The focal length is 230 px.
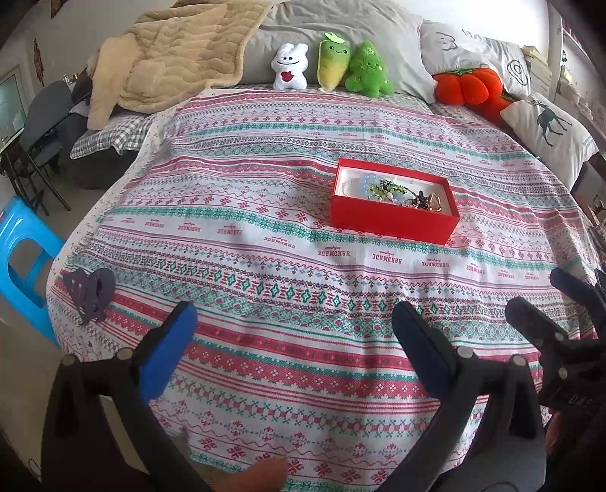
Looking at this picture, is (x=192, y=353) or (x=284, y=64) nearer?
(x=192, y=353)

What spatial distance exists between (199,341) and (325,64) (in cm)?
78.4

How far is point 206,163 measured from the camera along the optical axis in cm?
42.2

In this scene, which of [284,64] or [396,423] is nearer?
[396,423]

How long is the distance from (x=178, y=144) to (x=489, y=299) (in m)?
0.699

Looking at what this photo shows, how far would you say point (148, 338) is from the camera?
7.2 centimetres

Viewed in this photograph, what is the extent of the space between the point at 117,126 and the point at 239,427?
1100 mm

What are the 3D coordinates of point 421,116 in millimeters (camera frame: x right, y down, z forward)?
(337, -319, 481)

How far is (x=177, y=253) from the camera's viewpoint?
29.5cm

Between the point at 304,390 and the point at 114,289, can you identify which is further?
the point at 114,289

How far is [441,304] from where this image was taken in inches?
9.14

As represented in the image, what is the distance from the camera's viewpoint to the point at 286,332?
0.722 ft

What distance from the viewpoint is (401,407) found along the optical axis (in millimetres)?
160

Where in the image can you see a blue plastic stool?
(39, 231)

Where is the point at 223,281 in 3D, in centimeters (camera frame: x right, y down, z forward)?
(-8.3, 5.1, 26.7)

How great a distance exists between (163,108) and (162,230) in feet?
2.263

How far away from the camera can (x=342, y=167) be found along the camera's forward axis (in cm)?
34.5

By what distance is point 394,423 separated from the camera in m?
0.150

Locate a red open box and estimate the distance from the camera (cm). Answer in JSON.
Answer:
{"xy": [392, 223], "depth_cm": 29.3}
